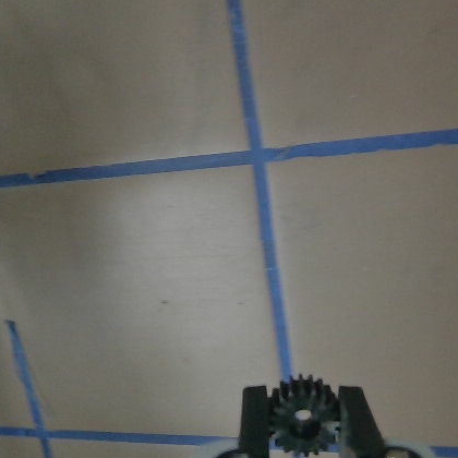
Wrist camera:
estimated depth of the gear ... 14.1 cm.
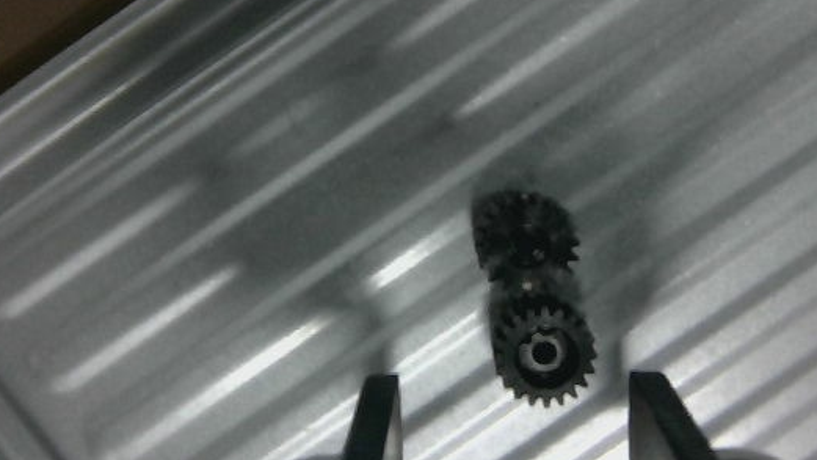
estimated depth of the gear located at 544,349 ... 15.3 cm.
